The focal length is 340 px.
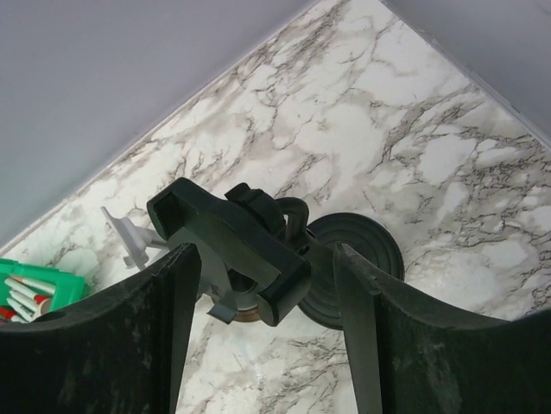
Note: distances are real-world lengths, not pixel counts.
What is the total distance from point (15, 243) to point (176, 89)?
36.6 centimetres

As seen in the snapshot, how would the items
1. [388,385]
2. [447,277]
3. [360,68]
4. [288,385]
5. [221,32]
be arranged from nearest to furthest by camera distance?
[388,385]
[447,277]
[288,385]
[360,68]
[221,32]

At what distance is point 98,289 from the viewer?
1.465 ft

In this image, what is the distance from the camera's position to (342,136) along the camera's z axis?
1.229 ft

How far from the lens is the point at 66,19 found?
0.34 m

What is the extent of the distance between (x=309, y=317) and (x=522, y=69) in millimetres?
305

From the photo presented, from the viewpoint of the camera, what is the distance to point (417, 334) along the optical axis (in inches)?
2.36

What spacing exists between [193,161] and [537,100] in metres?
0.38

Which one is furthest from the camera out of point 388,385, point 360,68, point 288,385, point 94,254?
point 94,254

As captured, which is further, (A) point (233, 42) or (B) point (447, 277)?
(A) point (233, 42)

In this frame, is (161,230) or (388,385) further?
(161,230)

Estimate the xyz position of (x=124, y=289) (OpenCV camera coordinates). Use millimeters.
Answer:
(-42, 23, 93)

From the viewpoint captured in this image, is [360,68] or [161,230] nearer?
[161,230]

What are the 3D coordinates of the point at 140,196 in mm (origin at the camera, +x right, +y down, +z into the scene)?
(-186, -14, 465)

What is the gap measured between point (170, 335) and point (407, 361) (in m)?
0.07

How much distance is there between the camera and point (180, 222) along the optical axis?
0.16m

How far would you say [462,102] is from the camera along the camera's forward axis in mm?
335

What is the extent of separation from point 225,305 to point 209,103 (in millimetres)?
290

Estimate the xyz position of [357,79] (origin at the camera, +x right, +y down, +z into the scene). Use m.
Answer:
(0.095, -0.146, 0.388)

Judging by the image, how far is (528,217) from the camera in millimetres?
286

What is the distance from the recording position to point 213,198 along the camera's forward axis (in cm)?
14.4

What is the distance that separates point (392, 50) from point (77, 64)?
359 millimetres

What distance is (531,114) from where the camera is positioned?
31.0 centimetres
